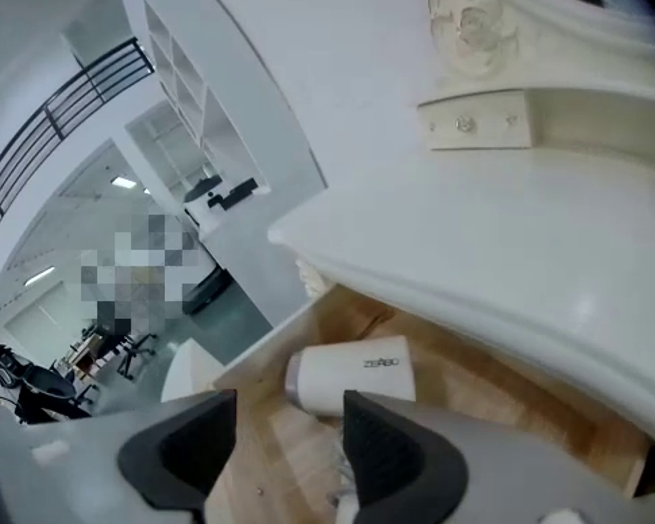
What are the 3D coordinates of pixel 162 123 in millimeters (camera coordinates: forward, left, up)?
(2131, 2243, 2136)

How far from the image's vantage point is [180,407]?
5.0 cm

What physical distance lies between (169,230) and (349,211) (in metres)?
2.114

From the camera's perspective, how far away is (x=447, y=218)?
17.6 cm

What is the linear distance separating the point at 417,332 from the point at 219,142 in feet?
4.898

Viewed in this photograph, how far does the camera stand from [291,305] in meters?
1.025

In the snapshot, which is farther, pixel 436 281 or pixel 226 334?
pixel 226 334

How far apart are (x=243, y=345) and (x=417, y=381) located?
1346 millimetres

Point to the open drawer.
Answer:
(261, 485)

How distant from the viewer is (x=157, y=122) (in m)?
1.988

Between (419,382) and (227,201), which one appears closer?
(419,382)

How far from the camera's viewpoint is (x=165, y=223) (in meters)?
1.656

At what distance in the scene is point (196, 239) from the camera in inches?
71.62

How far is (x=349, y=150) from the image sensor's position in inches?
26.58

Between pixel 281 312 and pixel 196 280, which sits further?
pixel 196 280

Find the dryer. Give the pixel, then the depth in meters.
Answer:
(351, 376), 0.149 meters

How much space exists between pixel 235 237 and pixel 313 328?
0.669 meters

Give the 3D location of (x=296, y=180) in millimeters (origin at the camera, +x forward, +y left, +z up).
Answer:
(844, 123, 349)

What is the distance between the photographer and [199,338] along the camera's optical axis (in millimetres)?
1500
